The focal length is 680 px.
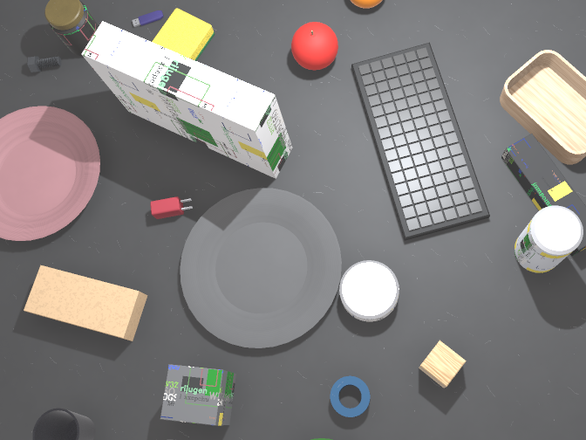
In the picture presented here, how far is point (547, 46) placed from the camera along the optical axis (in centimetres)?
107.2

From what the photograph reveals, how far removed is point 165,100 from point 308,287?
33.8 centimetres

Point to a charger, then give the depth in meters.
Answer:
(168,207), 1.046 meters

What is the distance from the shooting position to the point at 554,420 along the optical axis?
919mm

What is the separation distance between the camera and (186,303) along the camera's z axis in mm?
1029

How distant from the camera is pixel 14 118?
1132mm

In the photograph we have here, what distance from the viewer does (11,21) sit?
1211 mm

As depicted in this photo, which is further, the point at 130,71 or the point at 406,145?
the point at 406,145

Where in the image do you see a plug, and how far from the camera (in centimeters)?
(147,18), 116.9 centimeters

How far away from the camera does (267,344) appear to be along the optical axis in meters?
0.98

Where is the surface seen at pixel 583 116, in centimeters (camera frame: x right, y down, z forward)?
(44.4, -15.8, 102.9)

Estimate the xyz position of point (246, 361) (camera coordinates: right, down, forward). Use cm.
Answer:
(-6.8, 20.6, 99.4)

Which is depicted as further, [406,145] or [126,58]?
[406,145]

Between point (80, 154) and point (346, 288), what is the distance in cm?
48.7

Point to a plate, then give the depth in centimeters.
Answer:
(261, 268), 102.6 centimeters

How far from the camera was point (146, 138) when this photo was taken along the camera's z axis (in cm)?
111.5

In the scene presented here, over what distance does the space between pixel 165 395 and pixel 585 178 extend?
26.79 inches

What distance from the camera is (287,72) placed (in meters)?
1.12

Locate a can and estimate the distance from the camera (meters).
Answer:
[369, 291], 0.964 meters

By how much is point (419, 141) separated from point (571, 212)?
26.0 cm

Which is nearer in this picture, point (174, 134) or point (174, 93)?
point (174, 93)
